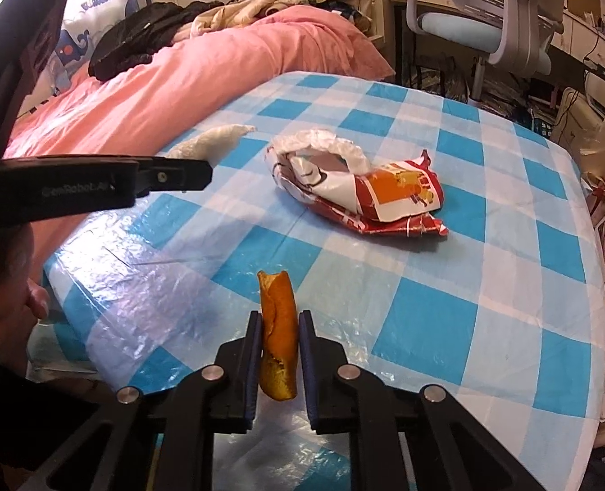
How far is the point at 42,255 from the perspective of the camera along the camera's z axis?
0.202m

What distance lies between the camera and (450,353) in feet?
0.430

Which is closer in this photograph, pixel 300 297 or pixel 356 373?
pixel 356 373

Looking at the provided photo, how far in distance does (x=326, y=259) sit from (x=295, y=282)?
0.026 metres

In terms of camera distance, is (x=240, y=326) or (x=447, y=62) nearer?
(x=240, y=326)

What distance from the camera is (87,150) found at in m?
0.253

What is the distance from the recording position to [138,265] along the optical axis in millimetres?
188

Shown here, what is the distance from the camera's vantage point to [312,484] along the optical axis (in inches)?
3.69

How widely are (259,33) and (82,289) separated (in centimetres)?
62.4

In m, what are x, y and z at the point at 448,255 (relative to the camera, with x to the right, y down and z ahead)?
(0.101, 0.006, 0.173)

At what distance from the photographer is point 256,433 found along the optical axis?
113 millimetres

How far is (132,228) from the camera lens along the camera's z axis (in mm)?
215

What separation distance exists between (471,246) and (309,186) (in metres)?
0.125

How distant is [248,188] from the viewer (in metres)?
0.234

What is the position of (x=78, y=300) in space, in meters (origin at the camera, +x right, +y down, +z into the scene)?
(-0.180, 0.044, 0.167)

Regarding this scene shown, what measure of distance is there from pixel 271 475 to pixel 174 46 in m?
0.965

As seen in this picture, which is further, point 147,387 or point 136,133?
point 136,133

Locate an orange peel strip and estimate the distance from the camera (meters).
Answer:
(278, 332), 0.106 meters
